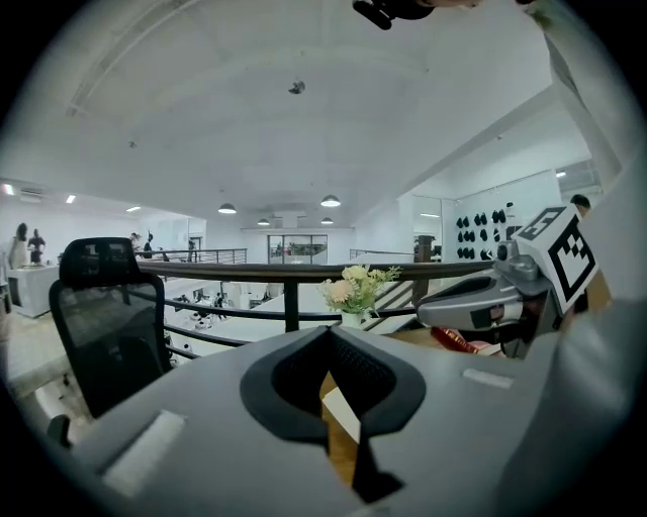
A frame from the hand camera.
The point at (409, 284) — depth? Around 7.2 ft.
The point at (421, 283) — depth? Around 6.9 ft.
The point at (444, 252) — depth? Around 10.9 ft.
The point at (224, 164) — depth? Around 10.2 ft.
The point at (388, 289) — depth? Around 7.0 ft.
